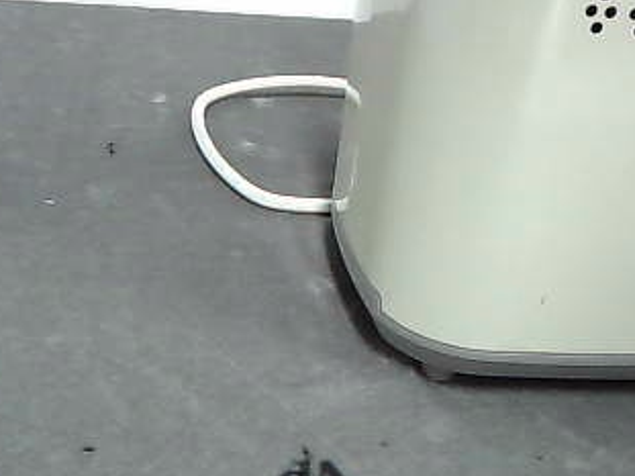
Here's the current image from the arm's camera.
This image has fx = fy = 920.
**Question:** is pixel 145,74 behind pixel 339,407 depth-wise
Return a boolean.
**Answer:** True

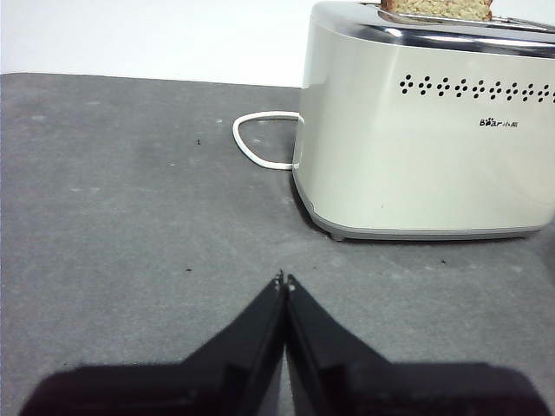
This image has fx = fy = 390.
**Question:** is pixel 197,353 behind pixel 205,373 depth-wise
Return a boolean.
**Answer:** True

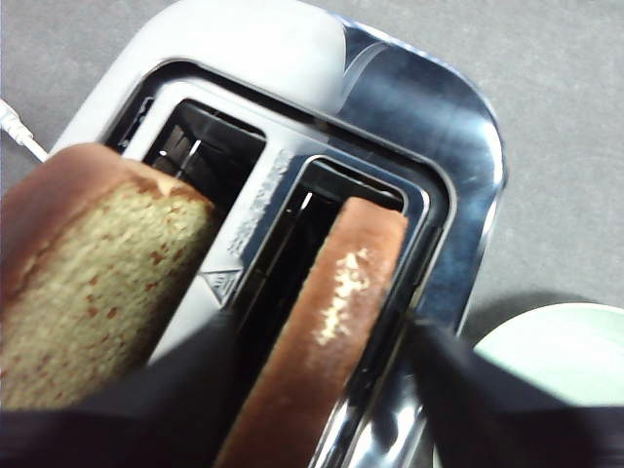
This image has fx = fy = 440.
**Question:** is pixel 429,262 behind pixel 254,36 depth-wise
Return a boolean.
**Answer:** False

